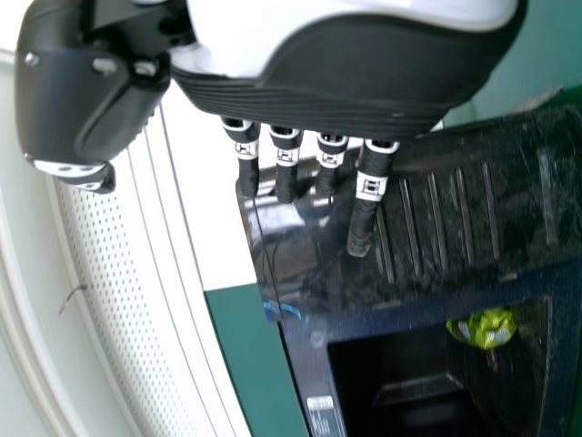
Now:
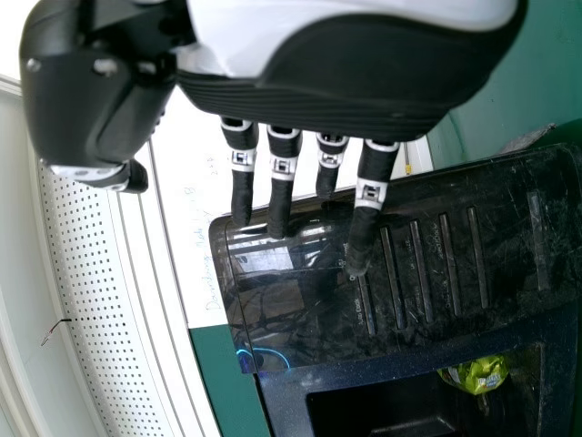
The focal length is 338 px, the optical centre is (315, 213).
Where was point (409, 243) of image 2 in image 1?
[426, 195]
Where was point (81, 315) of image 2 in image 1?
[96, 282]
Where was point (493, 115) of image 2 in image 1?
[503, 77]
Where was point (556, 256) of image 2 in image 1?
[563, 212]
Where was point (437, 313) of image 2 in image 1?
[452, 262]
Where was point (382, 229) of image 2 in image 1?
[400, 180]
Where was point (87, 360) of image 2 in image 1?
[103, 326]
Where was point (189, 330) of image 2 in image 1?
[205, 292]
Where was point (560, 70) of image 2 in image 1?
[569, 36]
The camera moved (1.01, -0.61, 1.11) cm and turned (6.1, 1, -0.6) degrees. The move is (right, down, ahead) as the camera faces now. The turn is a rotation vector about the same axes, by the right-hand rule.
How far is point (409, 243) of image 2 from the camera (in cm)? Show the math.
In image 1: (426, 195)
Lens distortion: small
With the camera's turn undone = (426, 195) rotated by (-6.1, -1, 0.6) degrees = (420, 232)
Disparity in x = 420 - 409 = 11 px
Pixels from centre = 420 - 315 = 105 px
Depth = (focal length * move right - pixels from centre * move ahead) / disparity = (338 * 1.01 - 105 * 1.11) / 11 = (341.38 - 116.55) / 11 = 224.83 / 11 = 20.4 cm
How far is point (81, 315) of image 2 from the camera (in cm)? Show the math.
In image 1: (96, 282)
Lens distortion: too large to triangulate
Depth ~ 65.3 cm
